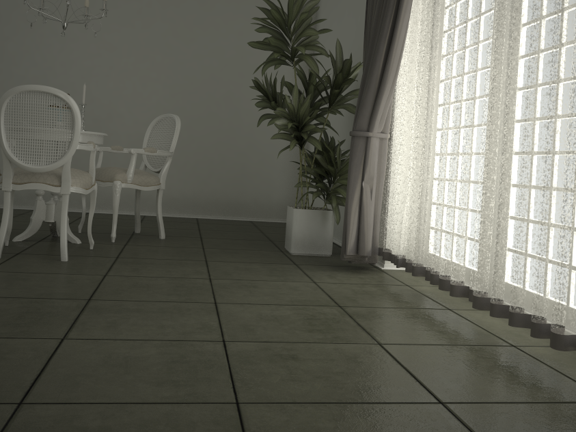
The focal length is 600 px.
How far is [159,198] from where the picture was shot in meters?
5.03

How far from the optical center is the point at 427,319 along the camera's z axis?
2.91m

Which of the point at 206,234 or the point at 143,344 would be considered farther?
the point at 206,234

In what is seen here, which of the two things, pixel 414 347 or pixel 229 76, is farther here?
pixel 229 76

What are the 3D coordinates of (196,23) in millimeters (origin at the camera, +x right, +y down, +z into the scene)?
(-1063, -2225, 6822)

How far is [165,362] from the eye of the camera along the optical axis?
207 cm

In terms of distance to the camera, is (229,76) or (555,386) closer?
(555,386)

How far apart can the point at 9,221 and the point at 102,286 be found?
55.3 inches

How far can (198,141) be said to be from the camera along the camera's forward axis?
696 cm

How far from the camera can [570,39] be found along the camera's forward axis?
7.27ft

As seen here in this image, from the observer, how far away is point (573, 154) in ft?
6.91

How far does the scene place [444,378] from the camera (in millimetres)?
2106

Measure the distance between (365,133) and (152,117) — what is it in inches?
141

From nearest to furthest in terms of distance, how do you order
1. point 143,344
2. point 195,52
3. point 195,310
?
point 143,344 < point 195,310 < point 195,52

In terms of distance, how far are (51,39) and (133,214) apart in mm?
2156

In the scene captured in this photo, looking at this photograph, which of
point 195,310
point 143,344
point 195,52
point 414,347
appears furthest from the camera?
point 195,52

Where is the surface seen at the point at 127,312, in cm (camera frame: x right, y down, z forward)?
(-70, 41, 268)

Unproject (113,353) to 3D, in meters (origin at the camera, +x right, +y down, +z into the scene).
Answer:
(-0.60, 0.47, 2.12)

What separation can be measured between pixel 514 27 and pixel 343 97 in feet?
6.69

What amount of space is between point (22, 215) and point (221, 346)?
4.52m

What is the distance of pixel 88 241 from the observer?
4.64m

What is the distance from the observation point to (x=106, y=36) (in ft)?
21.9

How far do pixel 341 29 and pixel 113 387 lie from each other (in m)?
4.75
